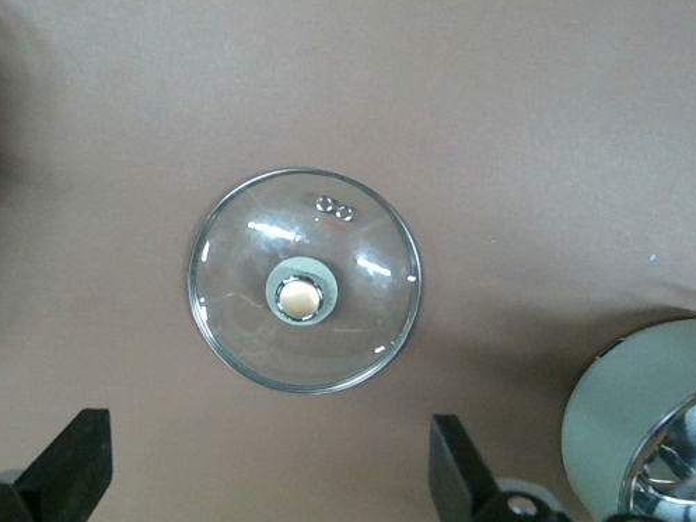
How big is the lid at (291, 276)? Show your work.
Actual size ~ 23.8 cm
Opposite edges: (196, 245), (414, 317)
Size in pixels = sqrt((414 - 196)**2 + (317 - 245)**2) = 230 px
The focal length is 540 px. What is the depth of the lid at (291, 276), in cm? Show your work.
Depth = focal length * actual size / size in pixels = 540 * 23.8 / 230 = 55.9 cm
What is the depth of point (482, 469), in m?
0.121
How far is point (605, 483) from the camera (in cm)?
47.0
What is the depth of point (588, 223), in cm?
54.2
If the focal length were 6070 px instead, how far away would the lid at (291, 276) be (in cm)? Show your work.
Depth = focal length * actual size / size in pixels = 6070 * 23.8 / 230 = 628.1 cm
